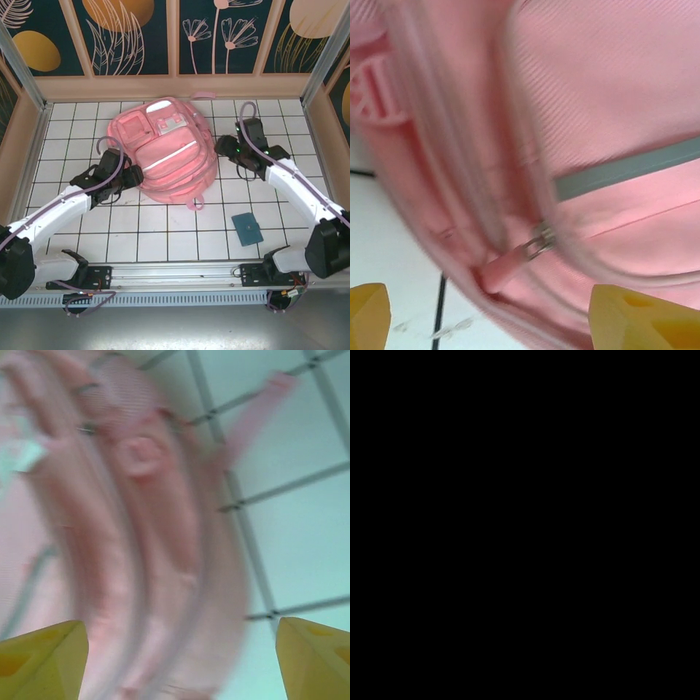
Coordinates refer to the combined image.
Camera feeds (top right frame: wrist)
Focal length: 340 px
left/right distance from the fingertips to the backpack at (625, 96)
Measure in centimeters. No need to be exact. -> Right by 6 centimeters
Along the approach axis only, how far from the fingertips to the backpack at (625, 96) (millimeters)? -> About 78 millimeters
